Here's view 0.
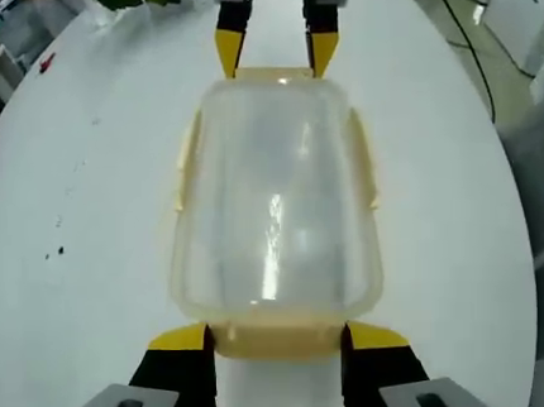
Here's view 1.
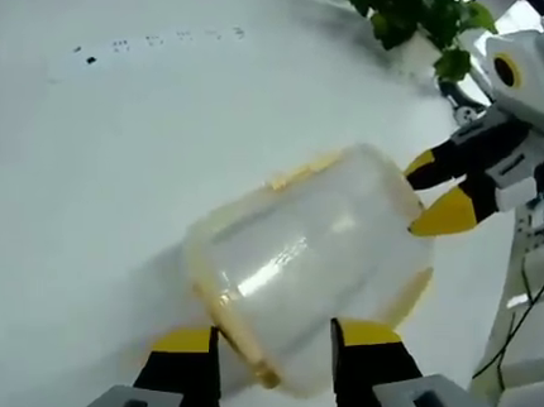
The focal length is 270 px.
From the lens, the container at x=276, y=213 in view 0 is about 21.0cm away.
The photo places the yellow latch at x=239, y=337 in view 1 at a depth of 11.3cm.
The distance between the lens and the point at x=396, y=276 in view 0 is 22.4cm.
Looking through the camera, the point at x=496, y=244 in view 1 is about 40.4cm away.
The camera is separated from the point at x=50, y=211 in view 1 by 14.8cm.
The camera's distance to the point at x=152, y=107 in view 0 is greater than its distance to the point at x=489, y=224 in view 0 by 11.2cm.
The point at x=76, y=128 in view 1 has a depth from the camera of 17.9cm.
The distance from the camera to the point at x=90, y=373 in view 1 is 11.8cm.
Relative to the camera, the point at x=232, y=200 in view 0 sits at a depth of 21.4cm.
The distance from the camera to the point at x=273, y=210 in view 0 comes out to 21.0cm.
